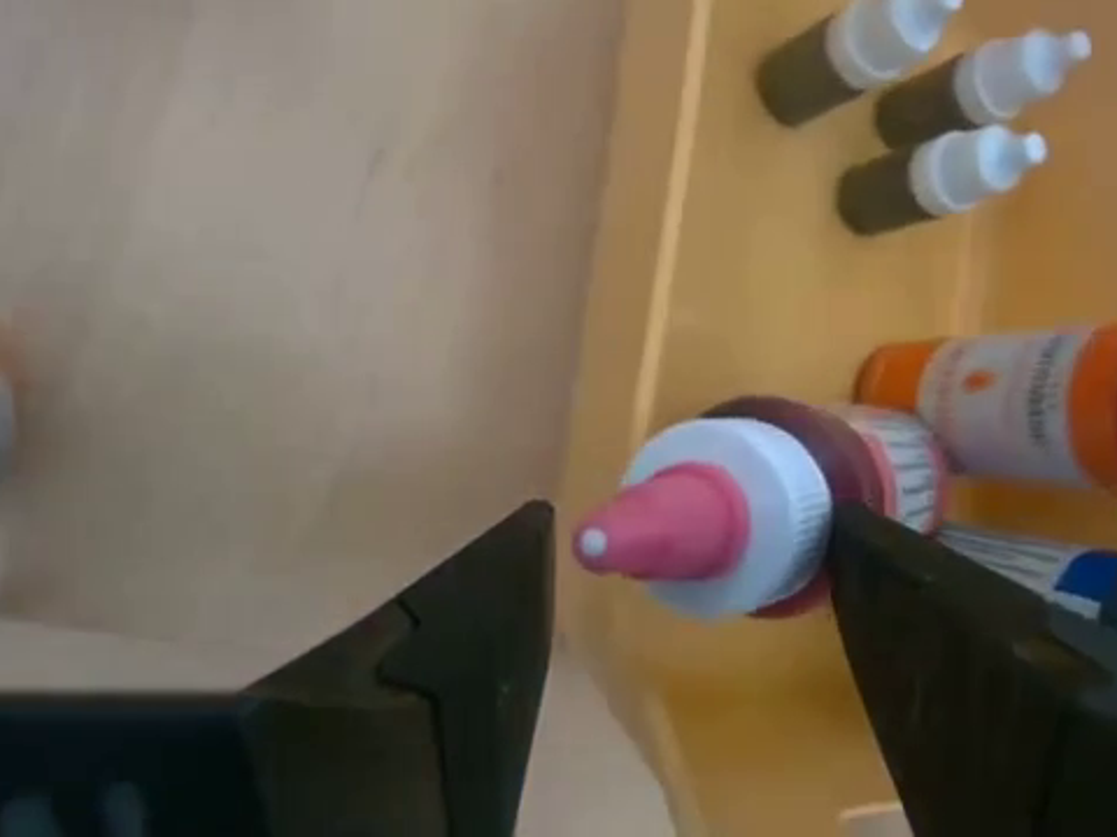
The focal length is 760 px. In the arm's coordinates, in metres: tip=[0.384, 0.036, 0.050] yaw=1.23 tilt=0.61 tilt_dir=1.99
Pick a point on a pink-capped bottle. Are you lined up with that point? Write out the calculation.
Pink-capped bottle: at (729, 519)
Going straight down, the gripper lands at: (682, 549)
Offset right in the picture ≈ -0.004 m
Offset up in the picture ≈ 0.006 m
Picture right, in the arm's axes = (cos(yaw), sin(yaw)) = (cos(1.23), sin(1.23)) = (0.334, 0.942)
Picture up, in the arm's axes = (-sin(yaw), cos(yaw)) = (-0.942, 0.334)
Move = offset right × picture right + offset up × picture up = -0.004 × (0.334, 0.942) + 0.006 × (-0.942, 0.334) = (-0.007, -0.002) m
Target = tip + move = (0.384, 0.036) + (-0.007, -0.002) = (0.377, 0.034) m
Length of the move = √((-0.007)² + (-0.002)²) = 0.007 m
Lined up (within 0.02 m)? 0.007 < 0.02, so yes
